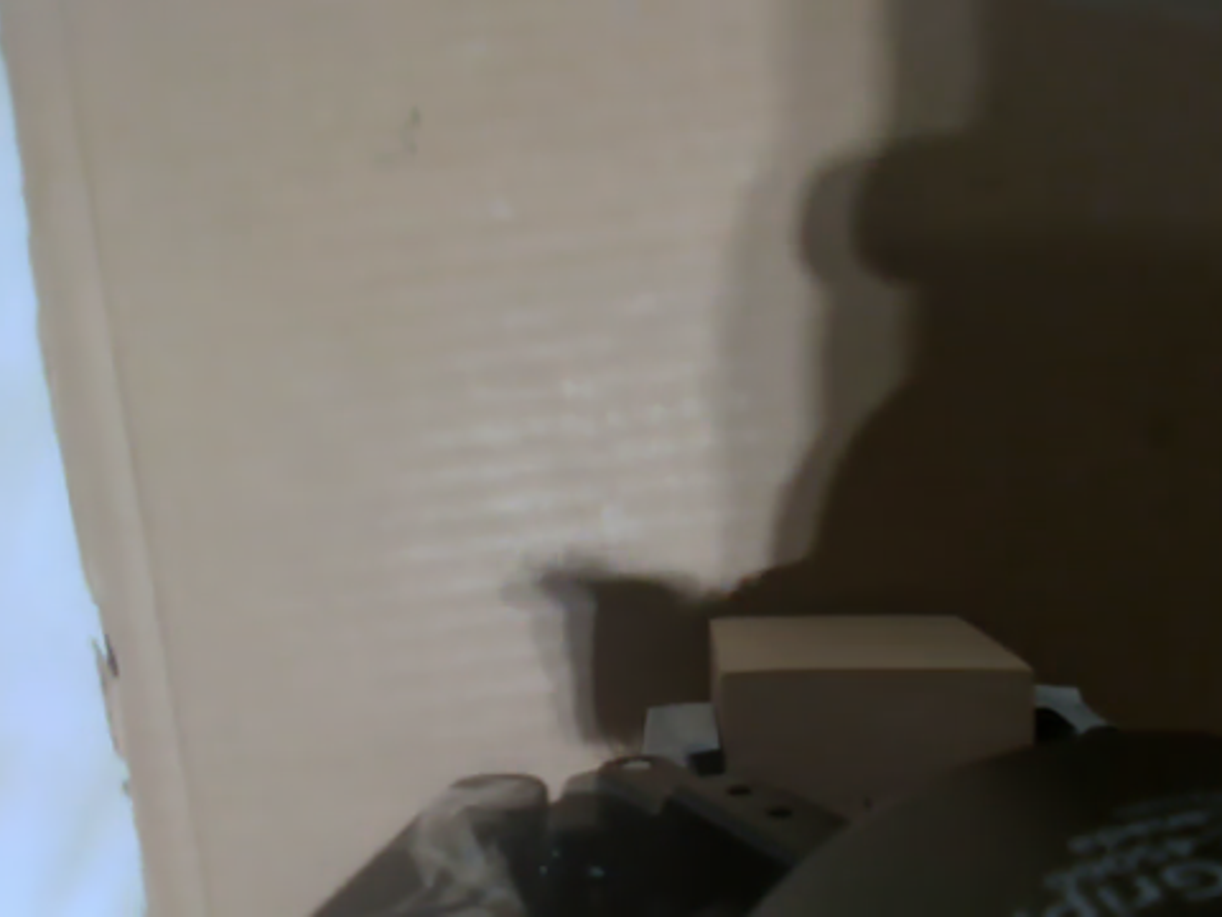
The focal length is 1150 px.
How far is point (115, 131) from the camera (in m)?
0.24
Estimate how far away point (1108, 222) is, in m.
0.23
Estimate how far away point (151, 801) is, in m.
0.25
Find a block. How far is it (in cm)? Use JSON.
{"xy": [869, 694], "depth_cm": 16.7}
